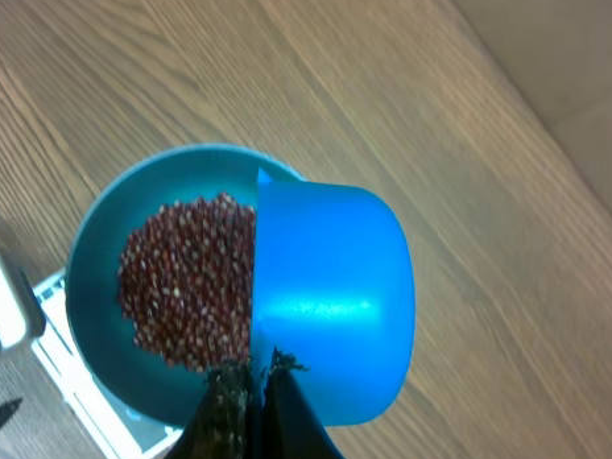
depth check: the point at (73, 91) vs the point at (360, 73), which is farther
It's the point at (360, 73).
Length of the straight line joining the point at (532, 251) and the point at (600, 33)? Give it in millimeters.
Roughly 184 mm.
What depth does the camera see the point at (526, 396) at? Give it in millimeters.
It's 398 mm away.
Camera distance of the point at (532, 251)? Give it in millimeters.
Maybe 415 mm.
How far into the scene is the point at (472, 256), counting from the camera? Give it in millimeters.
Close to 400 mm.
Between the point at (326, 70) and the point at (472, 256), what's the distance? Give it in millimeters.
Somewhere around 213 mm.
